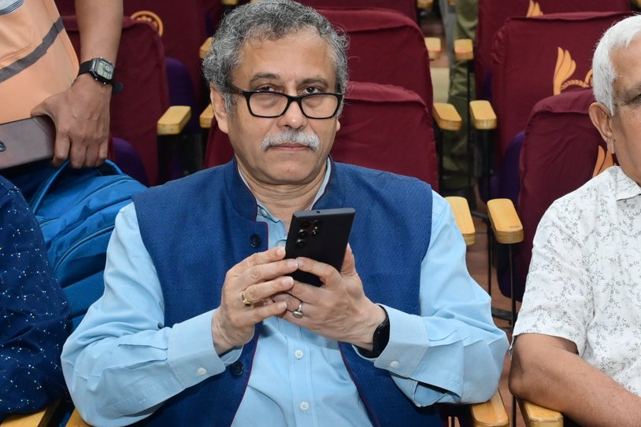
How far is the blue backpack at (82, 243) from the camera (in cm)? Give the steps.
Endpoints: (12, 176), (76, 326)
Physical size ≈ 31.0 cm
Apparent size = √((76 - 12)² + (326 - 176)²) = 163 px
Focal length ≈ 1280 px
Distance = focal length × physical size / apparent size = 1280 × 31.0 / 163 = 243.4 cm
